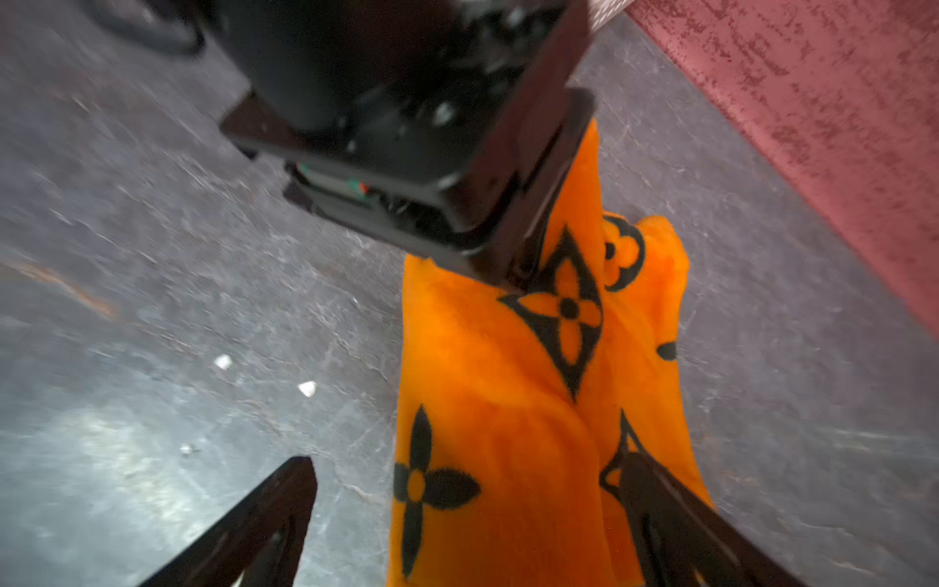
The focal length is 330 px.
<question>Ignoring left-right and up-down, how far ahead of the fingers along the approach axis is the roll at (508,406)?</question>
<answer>1.5 in</answer>
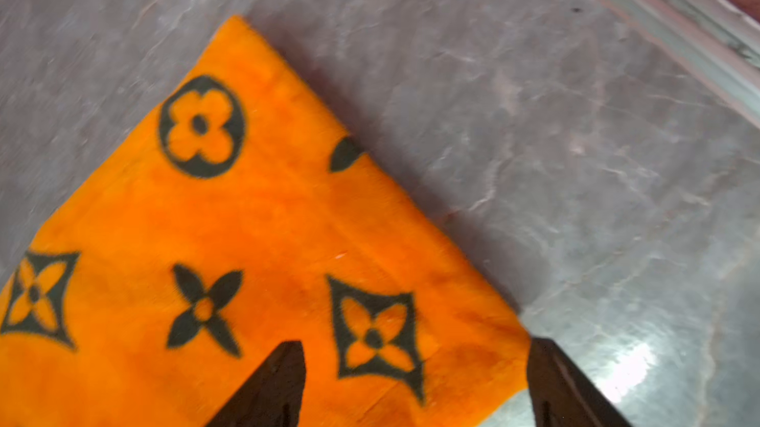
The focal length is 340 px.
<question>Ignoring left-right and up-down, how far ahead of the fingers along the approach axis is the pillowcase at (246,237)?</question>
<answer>3.8 in</answer>
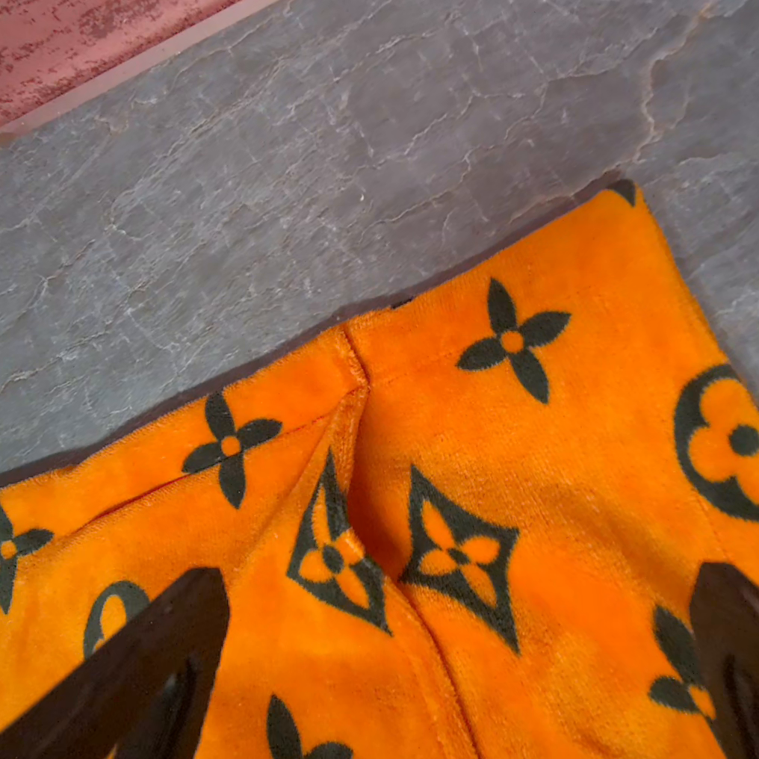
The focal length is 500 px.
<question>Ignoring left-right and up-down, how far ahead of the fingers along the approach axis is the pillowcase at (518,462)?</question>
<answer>4.4 in</answer>
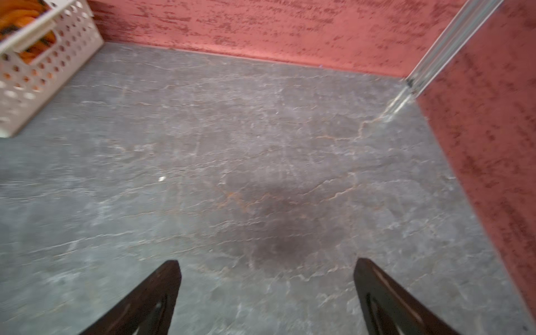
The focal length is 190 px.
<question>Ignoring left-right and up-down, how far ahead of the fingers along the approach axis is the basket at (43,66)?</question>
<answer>9.6 in</answer>
